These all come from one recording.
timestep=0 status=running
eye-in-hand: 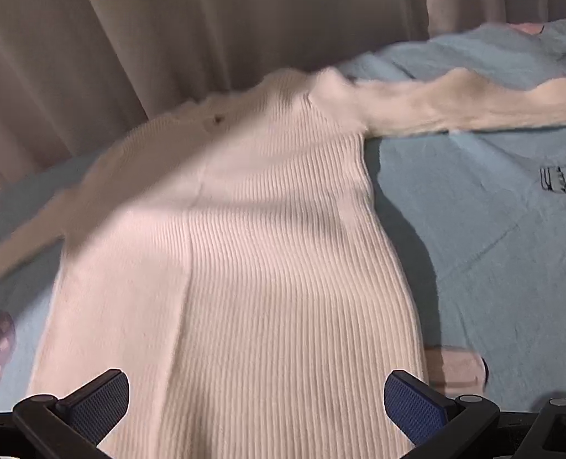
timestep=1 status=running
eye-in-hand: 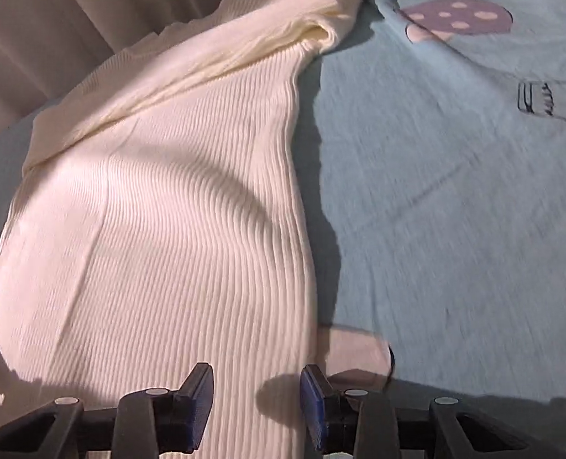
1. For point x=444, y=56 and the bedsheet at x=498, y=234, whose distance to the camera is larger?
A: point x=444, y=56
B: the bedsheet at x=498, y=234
A
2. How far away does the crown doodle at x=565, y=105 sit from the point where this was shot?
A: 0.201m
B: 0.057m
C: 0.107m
A
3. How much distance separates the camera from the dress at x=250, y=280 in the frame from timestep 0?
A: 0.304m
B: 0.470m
A
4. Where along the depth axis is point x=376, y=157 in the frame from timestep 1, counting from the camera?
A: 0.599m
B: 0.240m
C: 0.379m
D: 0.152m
B
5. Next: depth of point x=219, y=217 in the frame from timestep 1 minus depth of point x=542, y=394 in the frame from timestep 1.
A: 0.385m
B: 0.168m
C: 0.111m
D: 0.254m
C
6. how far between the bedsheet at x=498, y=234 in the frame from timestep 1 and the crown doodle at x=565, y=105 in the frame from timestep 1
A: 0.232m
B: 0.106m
B
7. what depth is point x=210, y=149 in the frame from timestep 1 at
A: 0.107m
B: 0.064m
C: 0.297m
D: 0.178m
C
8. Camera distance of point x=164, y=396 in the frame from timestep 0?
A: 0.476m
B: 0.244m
B
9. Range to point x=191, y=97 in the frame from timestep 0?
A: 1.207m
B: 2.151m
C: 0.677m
C
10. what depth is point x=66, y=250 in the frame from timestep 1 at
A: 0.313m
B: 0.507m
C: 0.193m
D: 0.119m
A
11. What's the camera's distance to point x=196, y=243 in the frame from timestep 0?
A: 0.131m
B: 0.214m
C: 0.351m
C
